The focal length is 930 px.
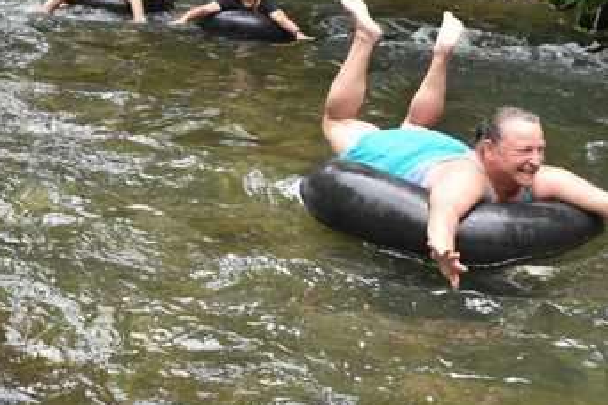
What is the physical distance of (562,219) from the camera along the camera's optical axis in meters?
4.23

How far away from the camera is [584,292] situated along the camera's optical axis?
13.4 ft

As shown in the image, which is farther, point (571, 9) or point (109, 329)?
point (571, 9)

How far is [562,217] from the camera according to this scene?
423cm

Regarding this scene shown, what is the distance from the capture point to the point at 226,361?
332 cm

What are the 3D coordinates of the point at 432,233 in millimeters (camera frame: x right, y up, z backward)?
(528, -124, -3911)

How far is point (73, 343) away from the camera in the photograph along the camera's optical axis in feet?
11.0

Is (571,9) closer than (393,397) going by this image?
No

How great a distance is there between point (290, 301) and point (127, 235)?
0.93 meters

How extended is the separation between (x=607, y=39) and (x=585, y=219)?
17.8ft

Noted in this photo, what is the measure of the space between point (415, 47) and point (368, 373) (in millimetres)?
6306

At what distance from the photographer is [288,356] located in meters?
3.39

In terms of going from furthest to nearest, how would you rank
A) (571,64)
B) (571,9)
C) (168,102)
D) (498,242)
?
1. (571,9)
2. (571,64)
3. (168,102)
4. (498,242)

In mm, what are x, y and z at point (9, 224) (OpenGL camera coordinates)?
(-1378, -104, -4311)

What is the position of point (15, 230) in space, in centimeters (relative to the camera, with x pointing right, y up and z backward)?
(-134, -13, -426)

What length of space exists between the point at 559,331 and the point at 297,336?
1.02 metres

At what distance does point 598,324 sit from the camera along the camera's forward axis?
3783mm

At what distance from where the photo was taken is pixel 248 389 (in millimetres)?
3152

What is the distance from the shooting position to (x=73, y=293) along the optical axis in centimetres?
370

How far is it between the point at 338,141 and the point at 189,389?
2.40 metres

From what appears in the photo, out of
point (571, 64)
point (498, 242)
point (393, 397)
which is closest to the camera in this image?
point (393, 397)

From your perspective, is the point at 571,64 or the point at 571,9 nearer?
the point at 571,64

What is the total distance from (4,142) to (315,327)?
2721 mm
